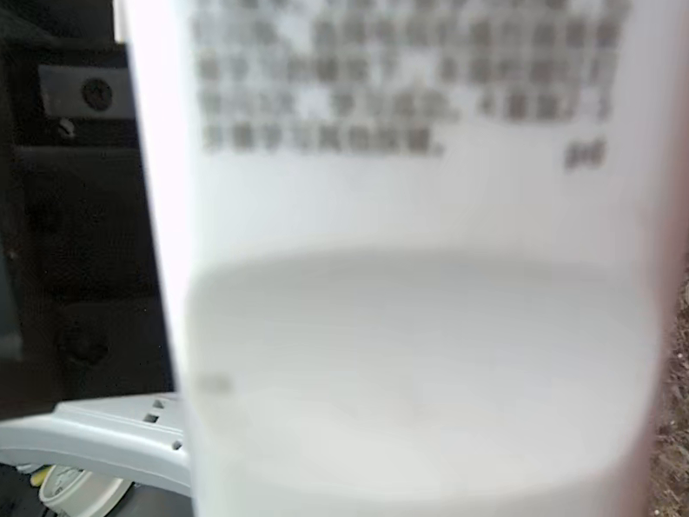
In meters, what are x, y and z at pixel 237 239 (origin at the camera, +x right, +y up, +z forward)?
(-0.008, 0.001, 0.050)

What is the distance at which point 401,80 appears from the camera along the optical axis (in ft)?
0.155

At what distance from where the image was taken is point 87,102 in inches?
5.29

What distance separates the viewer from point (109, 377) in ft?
0.426

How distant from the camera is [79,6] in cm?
18.7

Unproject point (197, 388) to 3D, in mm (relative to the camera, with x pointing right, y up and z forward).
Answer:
(-13, -11, 53)

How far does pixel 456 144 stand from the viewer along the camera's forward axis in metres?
0.047

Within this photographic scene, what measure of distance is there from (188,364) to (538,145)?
1.36 inches

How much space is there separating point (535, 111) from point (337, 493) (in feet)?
0.115

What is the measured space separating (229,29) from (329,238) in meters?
0.016

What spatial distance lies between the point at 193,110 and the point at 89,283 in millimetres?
94

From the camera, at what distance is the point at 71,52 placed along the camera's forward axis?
13.5cm

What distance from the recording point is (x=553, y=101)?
0.152 ft

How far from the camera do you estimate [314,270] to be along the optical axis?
0.050 metres

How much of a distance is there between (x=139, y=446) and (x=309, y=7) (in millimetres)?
361

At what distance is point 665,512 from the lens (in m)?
0.314

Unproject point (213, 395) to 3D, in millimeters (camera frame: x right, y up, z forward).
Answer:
(-12, -12, 53)

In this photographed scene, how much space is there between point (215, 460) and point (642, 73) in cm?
4.8
